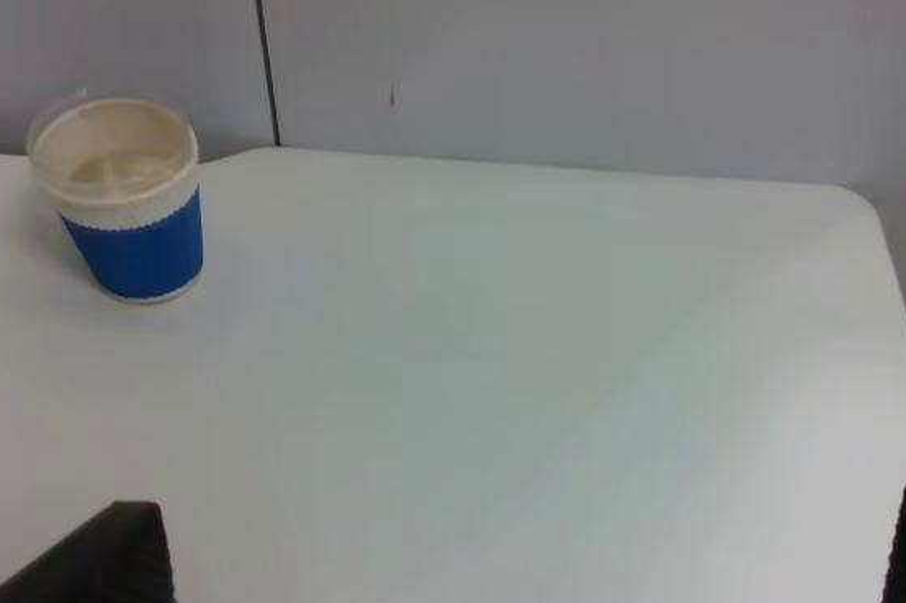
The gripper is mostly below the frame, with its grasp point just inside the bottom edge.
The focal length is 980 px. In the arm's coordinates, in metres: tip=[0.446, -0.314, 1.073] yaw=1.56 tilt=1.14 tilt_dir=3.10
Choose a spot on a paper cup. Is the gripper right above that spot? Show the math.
Paper cup: pixel (120, 198)
Going straight down, the gripper lands: below the picture
Error right in the picture ≈ -0.169 m
Error up in the picture ≈ 0.311 m
Picture right, in the arm's axes = (cos(yaw), sin(yaw)) = (cos(1.56), sin(1.56)) = (0.011, 1.000)
Picture up, in the arm's axes = (-sin(yaw), cos(yaw)) = (-1.000, 0.011)
Move = error right * picture right + error up * picture up = -0.169 * (0.011, 1.000) + 0.311 * (-1.000, 0.011) = (-0.313, -0.166) m
Target = tip + move = (0.446, -0.314) + (-0.313, -0.166) = (0.133, -0.480) m
Distance to move = sqrt((-0.313)^2 + (-0.166)^2) = 0.354 m
Lined up (within 0.02 m)? 0.354 >= 0.02, so no
